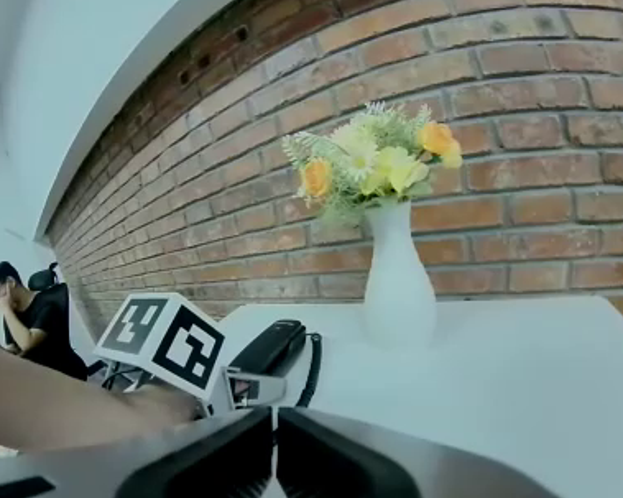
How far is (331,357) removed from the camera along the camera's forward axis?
35.2 cm

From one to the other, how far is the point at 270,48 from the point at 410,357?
59.4 centimetres

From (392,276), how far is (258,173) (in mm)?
358

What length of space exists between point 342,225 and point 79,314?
2464 millimetres

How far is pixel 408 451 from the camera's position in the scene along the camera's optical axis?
6.4 cm

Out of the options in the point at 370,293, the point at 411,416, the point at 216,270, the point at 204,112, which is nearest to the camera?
the point at 411,416

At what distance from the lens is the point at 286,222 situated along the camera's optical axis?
525 millimetres

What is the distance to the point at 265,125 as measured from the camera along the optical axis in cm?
48.1

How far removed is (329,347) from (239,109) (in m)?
0.51

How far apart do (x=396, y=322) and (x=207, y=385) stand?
0.812 ft

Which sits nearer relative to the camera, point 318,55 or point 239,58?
point 318,55

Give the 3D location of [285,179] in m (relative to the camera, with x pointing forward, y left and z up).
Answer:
(0.500, 0.052, 0.141)

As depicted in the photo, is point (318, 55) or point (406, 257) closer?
point (406, 257)

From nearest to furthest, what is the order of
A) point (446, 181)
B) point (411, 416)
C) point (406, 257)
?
point (411, 416)
point (406, 257)
point (446, 181)

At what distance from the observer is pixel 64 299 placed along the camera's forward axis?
38.79 inches

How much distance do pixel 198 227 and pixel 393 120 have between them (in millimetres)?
558

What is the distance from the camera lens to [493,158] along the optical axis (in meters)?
0.34

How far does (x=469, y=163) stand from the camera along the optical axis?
36.2 centimetres

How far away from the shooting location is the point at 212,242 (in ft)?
2.08

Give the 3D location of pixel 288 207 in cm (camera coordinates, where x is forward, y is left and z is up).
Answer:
(51.5, 4.7, 8.6)

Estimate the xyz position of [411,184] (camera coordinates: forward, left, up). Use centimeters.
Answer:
(25.1, -10.4, 6.7)

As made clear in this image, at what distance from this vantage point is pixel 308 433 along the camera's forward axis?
7.7 centimetres

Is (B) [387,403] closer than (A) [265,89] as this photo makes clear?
Yes
